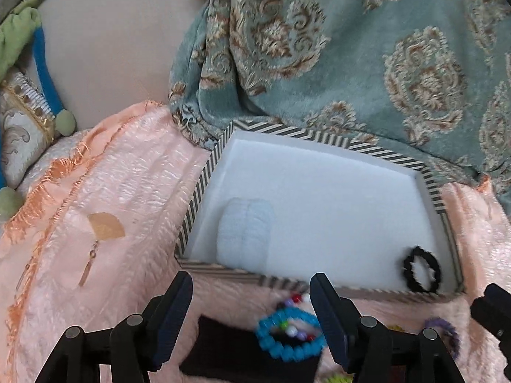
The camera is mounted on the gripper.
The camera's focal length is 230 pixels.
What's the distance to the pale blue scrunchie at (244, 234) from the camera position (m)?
0.193 m or so.

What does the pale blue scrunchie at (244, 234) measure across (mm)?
About 48 mm.

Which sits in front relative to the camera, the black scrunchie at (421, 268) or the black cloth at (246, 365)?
It looks like the black cloth is nearer.

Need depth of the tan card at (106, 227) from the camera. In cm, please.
24.3 cm, roughly.

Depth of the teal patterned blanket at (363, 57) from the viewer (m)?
It's roughly 0.268 m from the lens.

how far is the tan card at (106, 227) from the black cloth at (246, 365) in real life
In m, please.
Approximately 0.226 m.

